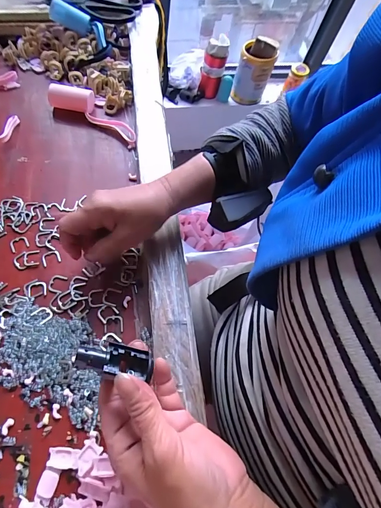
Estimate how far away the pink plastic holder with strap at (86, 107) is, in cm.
44.3
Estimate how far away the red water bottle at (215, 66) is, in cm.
113.5
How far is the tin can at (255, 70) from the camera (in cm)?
114.2
